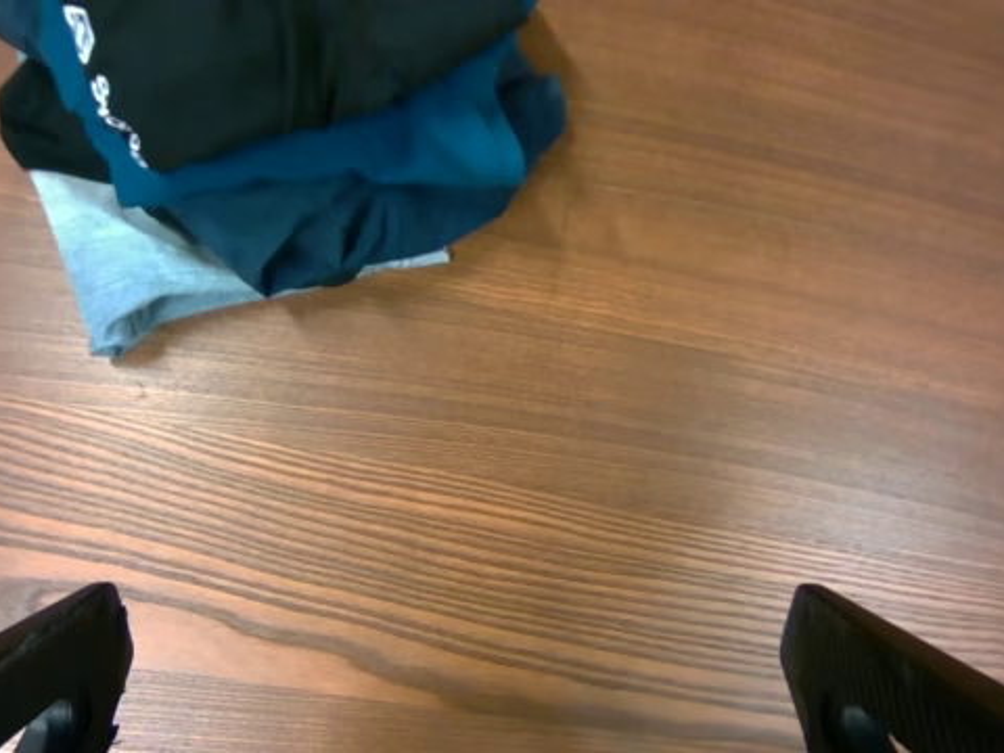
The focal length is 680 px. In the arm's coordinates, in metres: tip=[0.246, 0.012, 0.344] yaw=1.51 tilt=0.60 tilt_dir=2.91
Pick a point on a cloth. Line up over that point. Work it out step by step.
Cloth: at (147, 279)
Where the gripper would land: (397, 500)
Offset right in the image ≈ -0.150 m
Offset up in the image ≈ 0.128 m
Image right, in the arm's axes = (cos(yaw), sin(yaw)) = (cos(1.51), sin(1.51)) = (0.061, 0.998)
Image up, in the arm's axes = (-sin(yaw), cos(yaw)) = (-0.998, 0.061)
Move = offset right × image right + offset up × image up = -0.150 × (0.061, 0.998) + 0.128 × (-0.998, 0.061) = (-0.137, -0.142) m
Target = tip + move = (0.246, 0.012) + (-0.137, -0.142) = (0.109, -0.130) m
Distance to move = √((-0.137)² + (-0.142)²) = 0.197 m
Already lined up (within 0.02 m)? 0.197 ≥ 0.02, so no
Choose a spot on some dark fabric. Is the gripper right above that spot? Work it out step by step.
Dark fabric: at (231, 72)
Where the gripper would land: (397, 500)
Offset right in the image ≈ -0.082 m
Offset up in the image ≈ 0.196 m
Image right, in the arm's axes = (cos(yaw), sin(yaw)) = (cos(1.51), sin(1.51)) = (0.061, 0.998)
Image up, in the arm's axes = (-sin(yaw), cos(yaw)) = (-0.998, 0.061)
Move = offset right × image right + offset up × image up = -0.082 × (0.061, 0.998) + 0.196 × (-0.998, 0.061) = (-0.201, -0.070) m
Target = tip + move = (0.246, 0.012) + (-0.201, -0.070) = (0.045, -0.058) m
Distance to move = √((-0.201)² + (-0.070)²) = 0.213 m
Lined up (within 0.02 m)? 0.213 ≥ 0.02, so no
